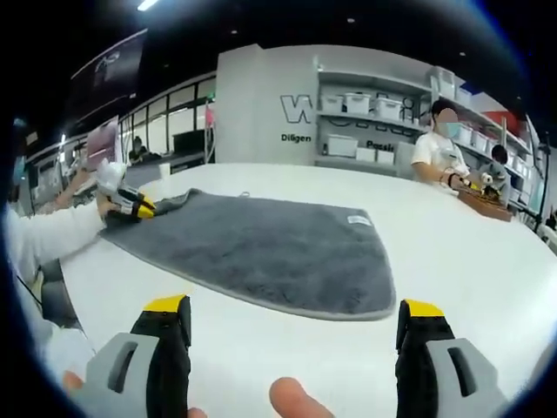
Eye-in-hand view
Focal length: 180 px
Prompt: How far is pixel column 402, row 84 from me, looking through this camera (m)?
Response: 1.45 metres

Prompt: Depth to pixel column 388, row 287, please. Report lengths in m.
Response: 0.21 metres

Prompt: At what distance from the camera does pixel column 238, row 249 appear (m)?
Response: 0.29 metres

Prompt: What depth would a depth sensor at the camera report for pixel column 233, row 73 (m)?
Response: 2.24 metres

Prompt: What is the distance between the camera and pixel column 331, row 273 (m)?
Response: 0.24 metres

